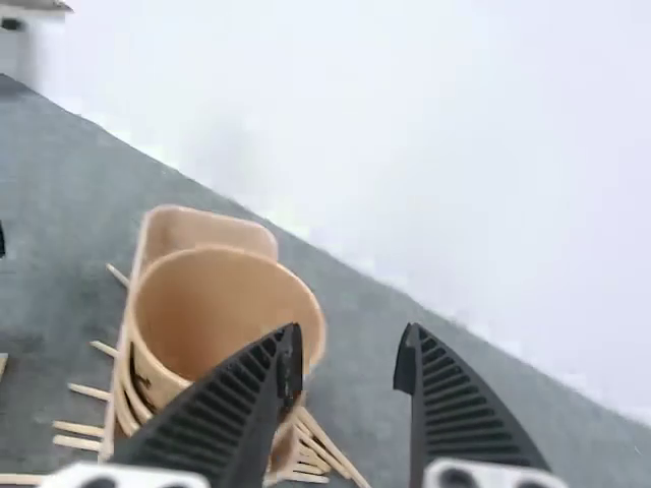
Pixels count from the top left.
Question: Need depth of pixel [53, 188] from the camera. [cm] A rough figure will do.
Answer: 43 centimetres

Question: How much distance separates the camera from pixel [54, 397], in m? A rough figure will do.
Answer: 0.31 metres

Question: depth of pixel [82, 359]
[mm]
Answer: 338 millimetres

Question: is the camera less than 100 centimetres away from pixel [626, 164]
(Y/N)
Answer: Y

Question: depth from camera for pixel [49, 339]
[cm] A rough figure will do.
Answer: 34 centimetres

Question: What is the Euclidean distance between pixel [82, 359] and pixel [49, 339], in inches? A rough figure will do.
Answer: 1 inch

